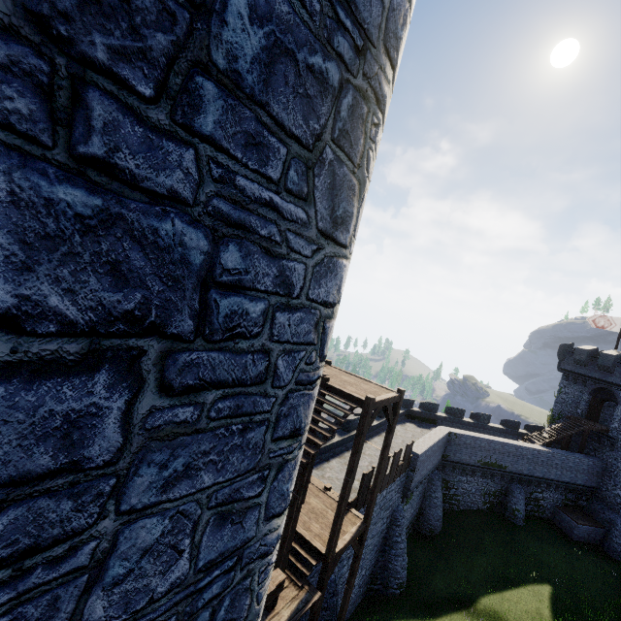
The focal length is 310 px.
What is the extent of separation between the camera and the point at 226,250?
7.13 feet

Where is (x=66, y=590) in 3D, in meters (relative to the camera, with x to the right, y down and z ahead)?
(-1.44, 1.66, 1.84)

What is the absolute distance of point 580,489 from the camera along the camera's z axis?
1182 inches

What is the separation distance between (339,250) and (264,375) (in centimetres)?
147

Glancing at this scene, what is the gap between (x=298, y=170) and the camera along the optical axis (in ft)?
8.30

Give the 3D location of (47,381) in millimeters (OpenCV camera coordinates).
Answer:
(-1307, 354, 1541)

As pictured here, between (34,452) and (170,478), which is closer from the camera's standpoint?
(34,452)

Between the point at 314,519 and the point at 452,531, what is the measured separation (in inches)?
809

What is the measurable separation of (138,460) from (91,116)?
196cm

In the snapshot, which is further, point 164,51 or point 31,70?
point 164,51

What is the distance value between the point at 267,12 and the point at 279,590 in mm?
9318

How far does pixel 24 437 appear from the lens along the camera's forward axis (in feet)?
4.99

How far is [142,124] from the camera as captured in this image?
1.61 m

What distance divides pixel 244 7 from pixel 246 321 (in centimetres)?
202

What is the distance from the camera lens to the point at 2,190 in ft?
4.20

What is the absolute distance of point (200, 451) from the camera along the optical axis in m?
2.38

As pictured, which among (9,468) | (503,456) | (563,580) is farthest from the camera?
(503,456)

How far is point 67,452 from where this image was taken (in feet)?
5.51

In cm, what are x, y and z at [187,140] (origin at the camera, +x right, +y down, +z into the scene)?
(-71, -99, 181)

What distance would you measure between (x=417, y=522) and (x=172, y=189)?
108 ft

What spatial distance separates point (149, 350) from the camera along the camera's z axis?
1.91 m

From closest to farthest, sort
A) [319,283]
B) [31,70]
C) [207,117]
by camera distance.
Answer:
1. [31,70]
2. [207,117]
3. [319,283]

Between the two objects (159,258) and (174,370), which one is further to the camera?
(174,370)
